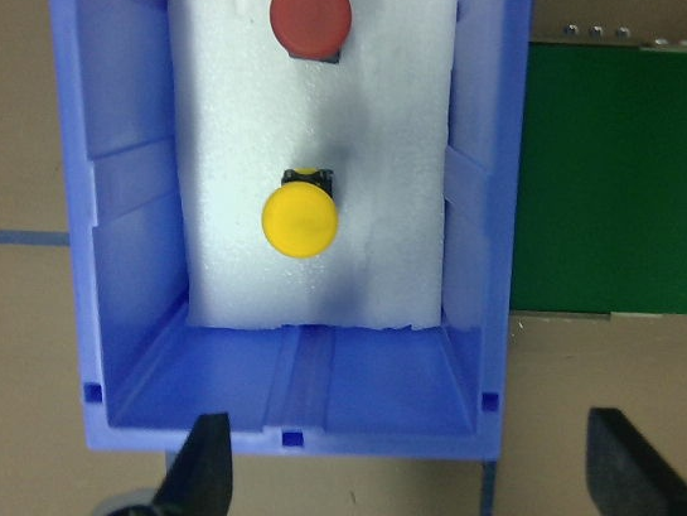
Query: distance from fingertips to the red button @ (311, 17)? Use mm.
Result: around 193 millimeters
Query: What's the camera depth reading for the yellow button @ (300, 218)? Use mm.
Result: around 292 millimeters
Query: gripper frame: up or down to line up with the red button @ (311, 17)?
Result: up
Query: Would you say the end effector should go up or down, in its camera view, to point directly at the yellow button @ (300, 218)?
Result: up
